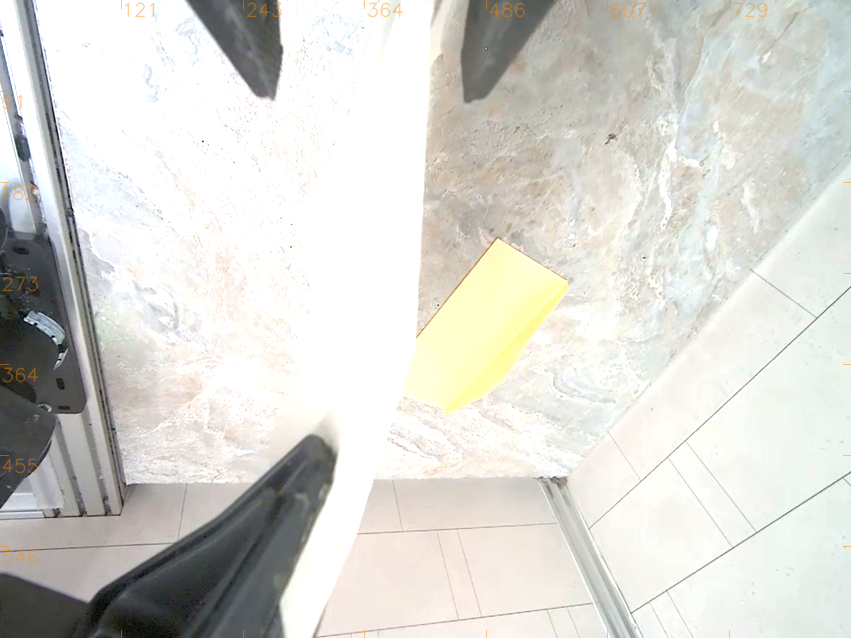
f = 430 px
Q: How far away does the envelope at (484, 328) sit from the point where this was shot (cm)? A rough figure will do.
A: About 50 centimetres from the camera.
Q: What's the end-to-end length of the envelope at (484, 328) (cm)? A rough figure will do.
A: It measures roughly 22 centimetres.
